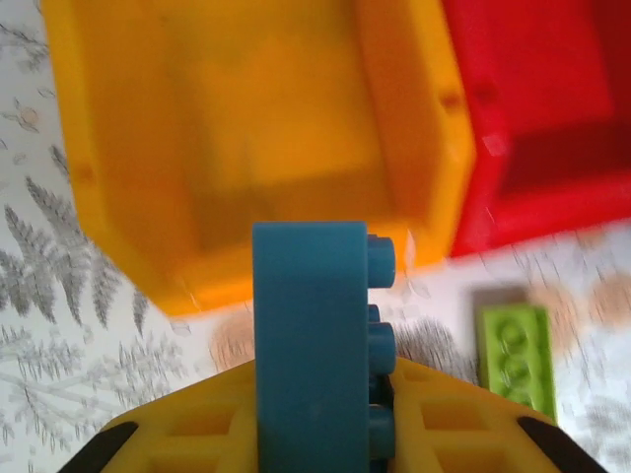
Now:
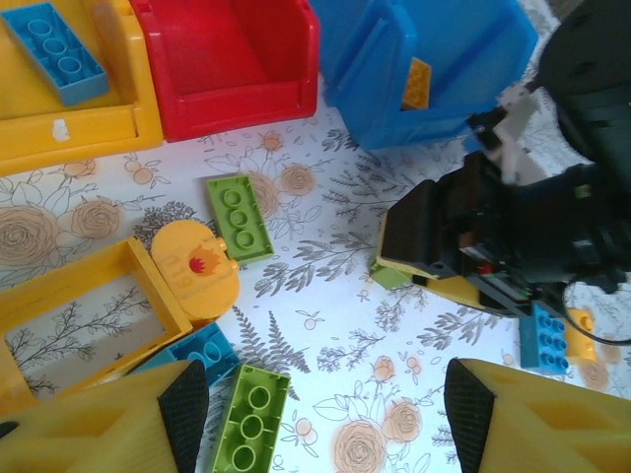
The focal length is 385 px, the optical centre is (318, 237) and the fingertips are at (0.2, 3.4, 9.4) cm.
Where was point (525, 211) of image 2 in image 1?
out of view
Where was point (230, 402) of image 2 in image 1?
out of view
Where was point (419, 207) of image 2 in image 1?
out of view
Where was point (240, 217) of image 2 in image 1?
[518, 368]
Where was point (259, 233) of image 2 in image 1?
[540, 392]
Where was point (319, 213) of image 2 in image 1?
out of view
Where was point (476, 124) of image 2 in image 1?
out of view
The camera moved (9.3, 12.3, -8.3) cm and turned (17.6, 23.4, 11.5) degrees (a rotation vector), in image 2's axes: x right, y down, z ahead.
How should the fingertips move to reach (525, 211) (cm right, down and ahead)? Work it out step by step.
Match in image 1: out of view, so can't triangulate
Depth by eye ≈ 20.1 cm
Right of the camera = (x - centre x) * depth / focal length = (525 - 318) * 20.1 / 385 = 10.8 cm
Down from the camera = (y - centre y) * depth / focal length = (211 - 237) * 20.1 / 385 = -1.4 cm
From the fingertips = (right, down, depth) - fingertips = (10.8, -1.4, 20.1) - (0.2, 3.4, 9.4) = (10.6, -4.8, 10.7) cm
Between the fingers? no
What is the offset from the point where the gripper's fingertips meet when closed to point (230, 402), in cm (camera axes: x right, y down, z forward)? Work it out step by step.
Match in image 1: out of view, so can't triangulate
Depth by eye ≈ 22.0 cm
Right of the camera = (x - centre x) * depth / focal length = (230 - 318) * 22.0 / 385 = -5.0 cm
Down from the camera = (y - centre y) * depth / focal length = (402 - 237) * 22.0 / 385 = 9.4 cm
From the fingertips = (right, down, depth) - fingertips = (-5.0, 9.4, 22.0) - (0.2, 3.4, 9.4) = (-5.2, 6.0, 12.6) cm
Between the fingers? no
